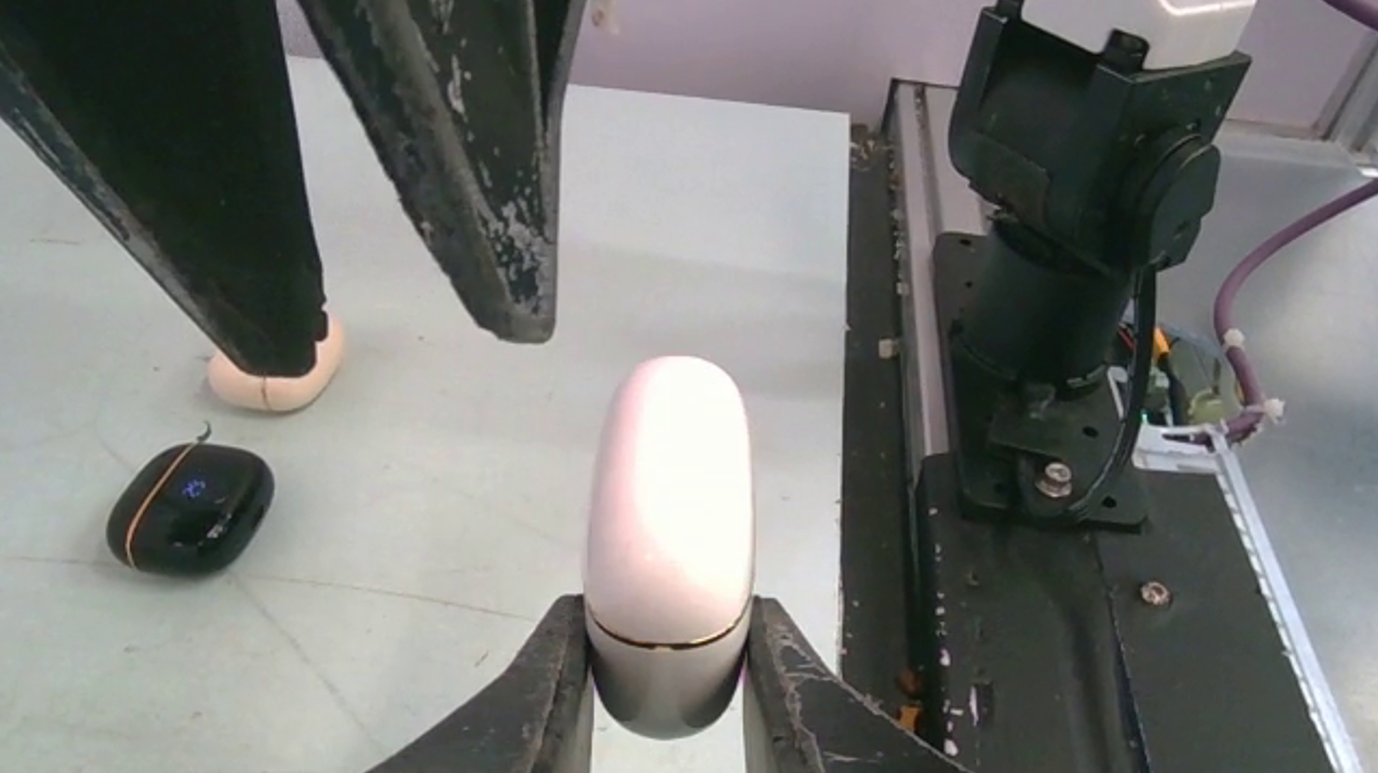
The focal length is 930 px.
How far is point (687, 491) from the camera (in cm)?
12.0
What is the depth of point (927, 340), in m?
0.428
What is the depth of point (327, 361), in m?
0.382
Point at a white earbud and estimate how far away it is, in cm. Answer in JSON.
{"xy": [670, 538], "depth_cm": 11.6}
